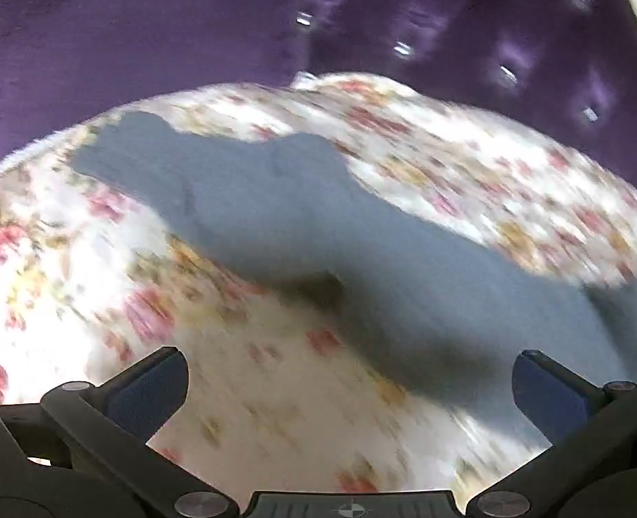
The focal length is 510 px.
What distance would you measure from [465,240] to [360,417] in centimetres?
13.0

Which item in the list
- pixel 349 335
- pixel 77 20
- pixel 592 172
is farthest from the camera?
pixel 592 172

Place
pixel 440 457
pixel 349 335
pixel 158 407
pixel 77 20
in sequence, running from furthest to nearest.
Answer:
pixel 77 20
pixel 349 335
pixel 440 457
pixel 158 407

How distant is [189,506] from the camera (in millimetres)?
63

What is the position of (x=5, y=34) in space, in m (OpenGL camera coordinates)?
(-0.162, 0.111, -0.208)

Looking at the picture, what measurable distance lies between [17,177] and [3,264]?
0.05 metres

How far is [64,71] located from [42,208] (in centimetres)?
8.5

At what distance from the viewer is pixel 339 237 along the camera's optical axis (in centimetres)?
22.8

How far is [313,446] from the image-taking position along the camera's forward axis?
0.17m

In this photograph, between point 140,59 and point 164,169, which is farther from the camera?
point 140,59

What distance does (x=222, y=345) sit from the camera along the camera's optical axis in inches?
7.48

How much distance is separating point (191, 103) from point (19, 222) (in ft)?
0.46

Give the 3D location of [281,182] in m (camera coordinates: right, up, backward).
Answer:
(-0.018, 0.037, -0.249)

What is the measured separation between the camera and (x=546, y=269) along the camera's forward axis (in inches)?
11.14

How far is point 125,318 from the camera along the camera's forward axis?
18.8 centimetres

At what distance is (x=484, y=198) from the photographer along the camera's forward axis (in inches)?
13.10

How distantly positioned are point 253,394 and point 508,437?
3.99 inches

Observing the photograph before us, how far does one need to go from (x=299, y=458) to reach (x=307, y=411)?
0.02 meters

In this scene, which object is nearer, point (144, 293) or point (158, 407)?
point (158, 407)

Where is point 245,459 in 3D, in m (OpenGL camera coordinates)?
(-0.025, -0.068, -0.165)

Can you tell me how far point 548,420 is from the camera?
0.360 feet

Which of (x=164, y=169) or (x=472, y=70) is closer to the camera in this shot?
(x=164, y=169)

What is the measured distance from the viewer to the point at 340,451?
172mm
